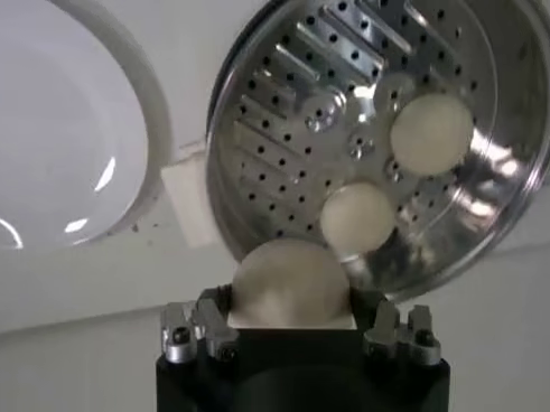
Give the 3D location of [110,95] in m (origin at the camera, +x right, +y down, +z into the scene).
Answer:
(-0.192, -0.128, 0.425)

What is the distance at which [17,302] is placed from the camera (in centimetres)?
55.3

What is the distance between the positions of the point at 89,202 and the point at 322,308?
393mm

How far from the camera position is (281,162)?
1.176 ft

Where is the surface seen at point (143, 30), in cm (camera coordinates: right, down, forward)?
(-14.8, -19.7, 41.0)

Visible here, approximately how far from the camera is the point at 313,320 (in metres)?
0.218

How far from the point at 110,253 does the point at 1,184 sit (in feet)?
0.537

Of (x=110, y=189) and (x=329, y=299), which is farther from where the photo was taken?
(x=110, y=189)

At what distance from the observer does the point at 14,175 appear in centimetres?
46.1

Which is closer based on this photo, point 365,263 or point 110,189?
point 365,263

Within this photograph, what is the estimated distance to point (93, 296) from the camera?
1.870ft

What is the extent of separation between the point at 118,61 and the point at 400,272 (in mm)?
392

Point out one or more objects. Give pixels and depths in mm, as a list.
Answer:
- steamed baozi (289,282): 224 mm
- shiny perforated steamer (280,123): 339 mm

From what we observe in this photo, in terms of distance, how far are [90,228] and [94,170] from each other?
88 millimetres

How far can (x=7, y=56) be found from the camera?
0.395 metres

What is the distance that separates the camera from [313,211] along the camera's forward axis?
15.32 inches

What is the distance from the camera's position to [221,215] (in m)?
0.301

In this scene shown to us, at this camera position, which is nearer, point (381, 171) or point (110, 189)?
point (381, 171)
